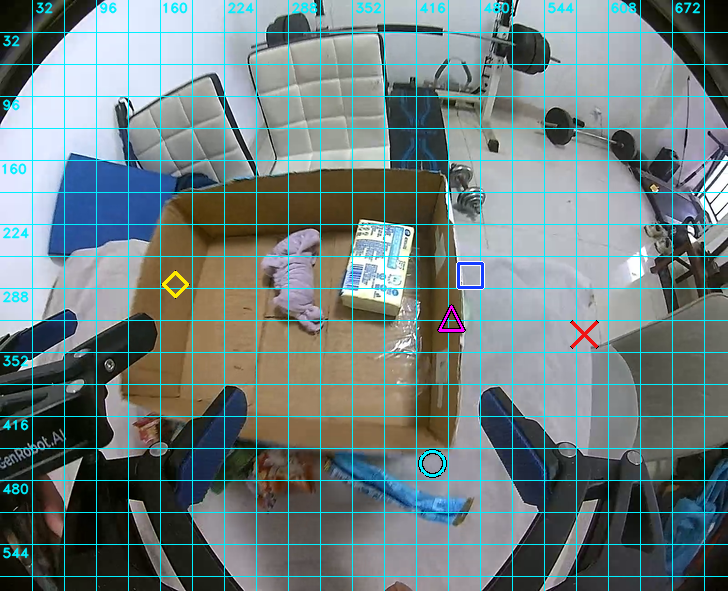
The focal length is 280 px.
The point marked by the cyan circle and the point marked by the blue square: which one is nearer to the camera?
point marked by the cyan circle

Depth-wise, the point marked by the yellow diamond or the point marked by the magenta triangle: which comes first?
point marked by the magenta triangle

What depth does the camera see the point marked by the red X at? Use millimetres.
295

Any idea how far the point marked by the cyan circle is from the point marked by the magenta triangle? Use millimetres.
166

